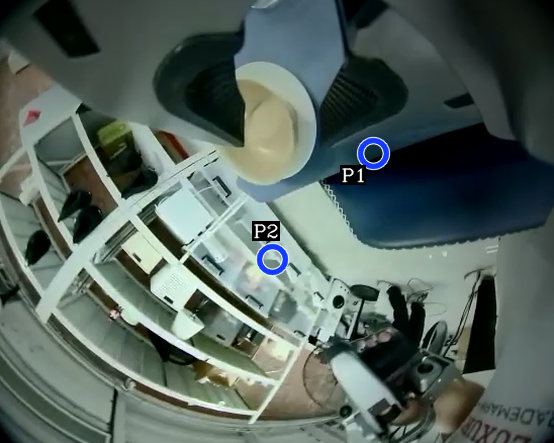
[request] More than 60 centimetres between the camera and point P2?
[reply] yes
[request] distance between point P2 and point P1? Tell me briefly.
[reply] About 125.9 centimetres.
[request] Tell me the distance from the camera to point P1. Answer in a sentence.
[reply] The camera is 14.1 centimetres from point P1.
